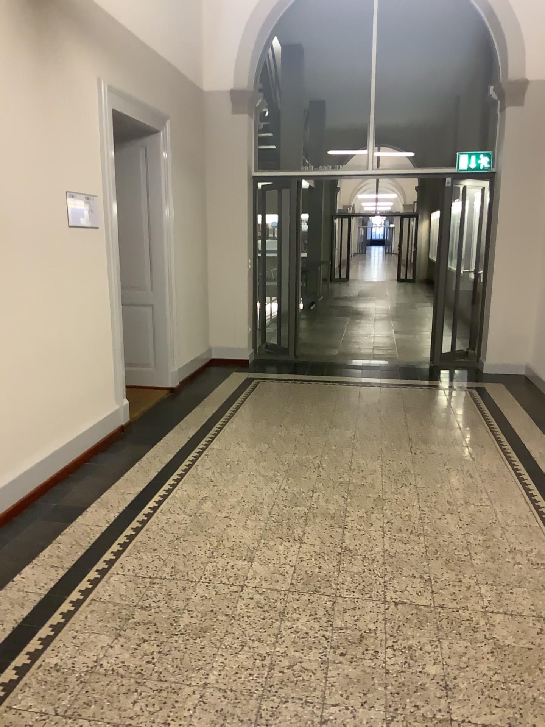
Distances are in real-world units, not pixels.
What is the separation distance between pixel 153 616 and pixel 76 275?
7.51 feet

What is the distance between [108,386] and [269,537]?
1.98m

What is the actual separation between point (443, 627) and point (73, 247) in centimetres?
298

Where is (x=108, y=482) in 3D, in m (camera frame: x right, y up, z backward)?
(-0.99, -0.77, -3.63)

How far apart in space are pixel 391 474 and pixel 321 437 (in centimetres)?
79

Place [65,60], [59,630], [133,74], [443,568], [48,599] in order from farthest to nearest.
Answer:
[133,74] > [65,60] > [443,568] > [48,599] > [59,630]

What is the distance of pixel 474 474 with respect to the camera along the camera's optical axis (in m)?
3.80

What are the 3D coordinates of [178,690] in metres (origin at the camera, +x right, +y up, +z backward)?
(-0.31, -1.12, -2.01)

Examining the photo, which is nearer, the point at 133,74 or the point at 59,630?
the point at 59,630

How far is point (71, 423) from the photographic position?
12.6 feet

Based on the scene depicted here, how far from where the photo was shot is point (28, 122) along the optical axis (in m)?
3.29

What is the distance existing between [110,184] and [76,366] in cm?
138

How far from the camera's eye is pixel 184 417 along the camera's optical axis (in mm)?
4887

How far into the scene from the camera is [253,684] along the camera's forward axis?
2.04 meters

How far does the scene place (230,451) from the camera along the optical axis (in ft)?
13.7

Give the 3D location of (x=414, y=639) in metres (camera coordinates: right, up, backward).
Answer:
(0.54, -1.06, -2.26)

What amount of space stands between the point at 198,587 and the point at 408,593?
0.89 meters

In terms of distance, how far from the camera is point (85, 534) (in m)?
3.02

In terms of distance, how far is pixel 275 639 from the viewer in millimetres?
2252

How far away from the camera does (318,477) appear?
3.76 m

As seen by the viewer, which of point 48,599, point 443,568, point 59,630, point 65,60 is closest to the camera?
point 59,630

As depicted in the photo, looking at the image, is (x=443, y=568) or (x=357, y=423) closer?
(x=443, y=568)
